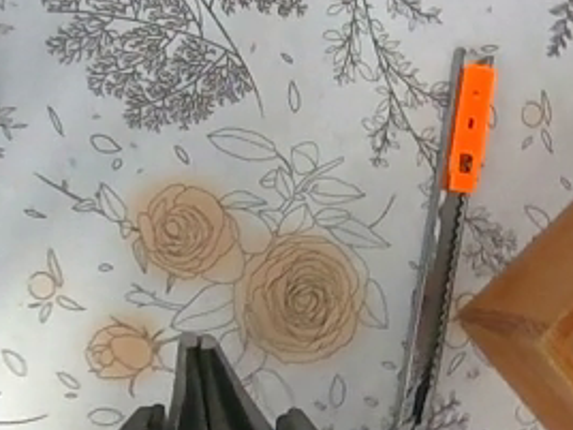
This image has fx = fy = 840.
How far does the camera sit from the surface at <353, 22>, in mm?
258 millimeters
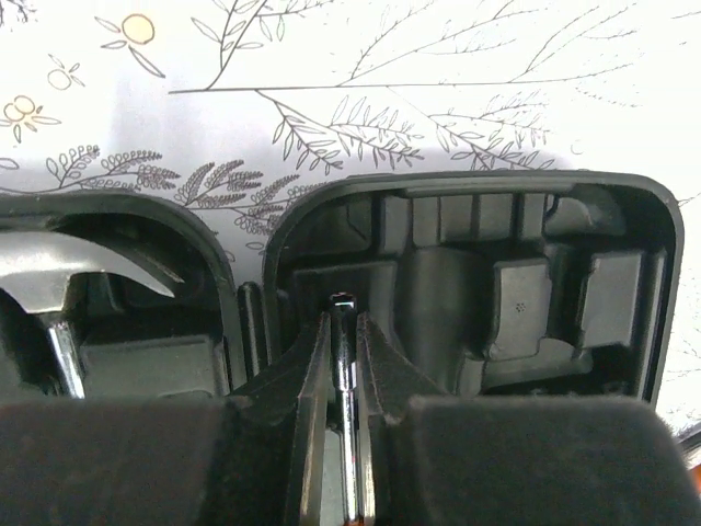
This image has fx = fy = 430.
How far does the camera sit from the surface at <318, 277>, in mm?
145 millimeters
